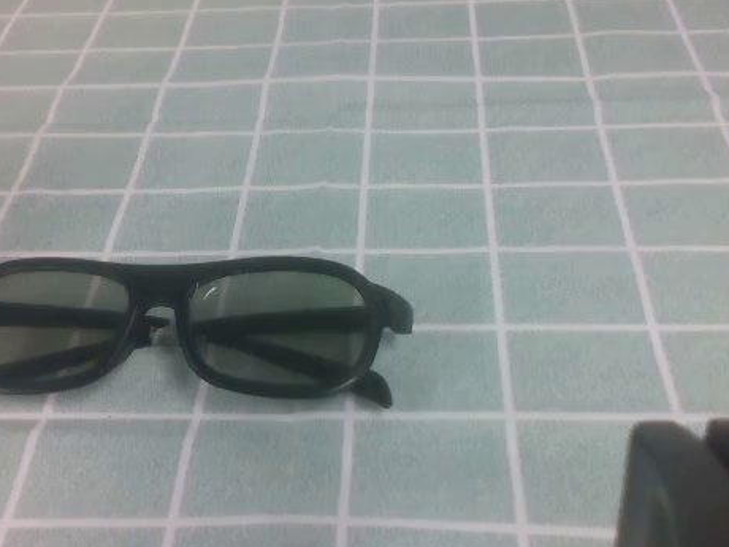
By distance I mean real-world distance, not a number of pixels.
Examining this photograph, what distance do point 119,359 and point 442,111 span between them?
9.01 inches

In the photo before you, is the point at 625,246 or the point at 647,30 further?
the point at 647,30

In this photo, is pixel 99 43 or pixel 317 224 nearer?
pixel 317 224

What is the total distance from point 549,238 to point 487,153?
0.074 metres

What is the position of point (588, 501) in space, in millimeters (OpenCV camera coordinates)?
(69, 71, 298)

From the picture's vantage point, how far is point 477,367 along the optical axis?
13.72 inches

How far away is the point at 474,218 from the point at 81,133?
0.214 metres

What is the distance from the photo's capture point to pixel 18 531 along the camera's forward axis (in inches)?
11.64

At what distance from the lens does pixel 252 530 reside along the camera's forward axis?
0.293 metres

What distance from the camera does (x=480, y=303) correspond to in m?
0.377

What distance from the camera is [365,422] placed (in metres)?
0.328

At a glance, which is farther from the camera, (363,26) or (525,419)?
(363,26)

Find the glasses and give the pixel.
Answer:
[176, 321]

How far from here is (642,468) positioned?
10.9cm

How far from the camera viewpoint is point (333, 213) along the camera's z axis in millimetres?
431

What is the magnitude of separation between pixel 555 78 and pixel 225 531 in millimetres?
330

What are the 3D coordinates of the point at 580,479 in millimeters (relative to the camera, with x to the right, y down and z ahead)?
(68, 65, 305)

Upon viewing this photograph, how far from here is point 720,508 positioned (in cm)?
9.5
